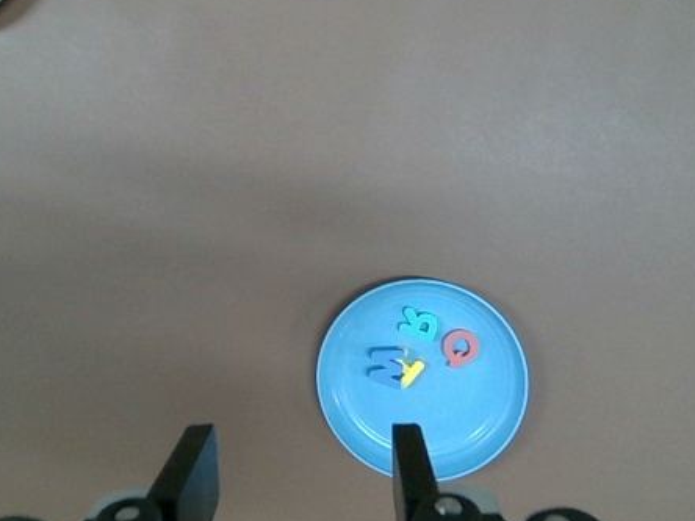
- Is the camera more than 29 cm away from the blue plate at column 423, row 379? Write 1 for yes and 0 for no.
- 1
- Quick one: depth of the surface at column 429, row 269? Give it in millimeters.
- Depth: 582 mm.
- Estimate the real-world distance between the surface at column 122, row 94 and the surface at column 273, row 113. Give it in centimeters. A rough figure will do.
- Somewhere around 16 cm.
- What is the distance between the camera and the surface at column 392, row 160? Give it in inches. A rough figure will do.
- 23 in or so.
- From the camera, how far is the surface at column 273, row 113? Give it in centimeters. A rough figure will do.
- It's about 58 cm away.
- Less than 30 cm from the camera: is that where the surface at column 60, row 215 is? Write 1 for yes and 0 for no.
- 0
